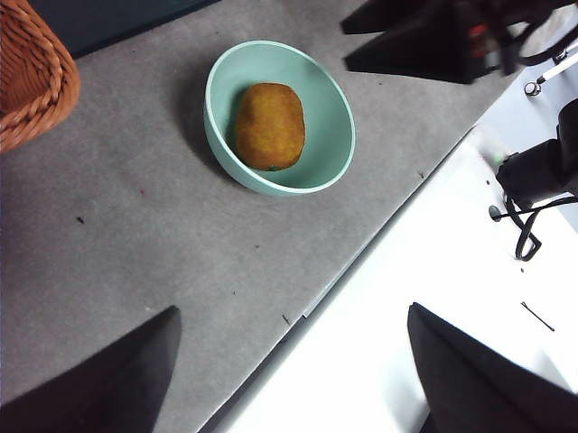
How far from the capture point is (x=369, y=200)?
0.387 m

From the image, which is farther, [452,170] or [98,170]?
[452,170]

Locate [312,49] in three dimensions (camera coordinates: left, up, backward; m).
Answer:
(-0.016, 0.167, -0.407)

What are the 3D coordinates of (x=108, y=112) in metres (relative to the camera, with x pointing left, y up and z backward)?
(0.133, 0.074, -0.292)

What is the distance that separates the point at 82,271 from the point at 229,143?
0.142 metres

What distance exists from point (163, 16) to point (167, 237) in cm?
18.3

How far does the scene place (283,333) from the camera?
309 millimetres

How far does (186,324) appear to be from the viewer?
10.96 inches

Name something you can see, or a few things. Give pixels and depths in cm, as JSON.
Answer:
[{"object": "yellowish fruit", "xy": [269, 124], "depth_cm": 30.1}]

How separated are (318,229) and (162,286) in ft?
0.449

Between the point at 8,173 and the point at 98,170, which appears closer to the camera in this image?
the point at 8,173

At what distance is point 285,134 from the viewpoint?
30.6 cm

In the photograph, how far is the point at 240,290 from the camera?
0.994 feet

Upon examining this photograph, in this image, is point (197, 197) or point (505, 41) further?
point (197, 197)

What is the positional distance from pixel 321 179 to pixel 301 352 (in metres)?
0.132

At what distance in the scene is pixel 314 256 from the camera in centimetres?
34.1

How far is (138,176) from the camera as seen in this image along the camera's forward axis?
290 mm

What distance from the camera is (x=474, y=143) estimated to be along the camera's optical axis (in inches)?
19.15
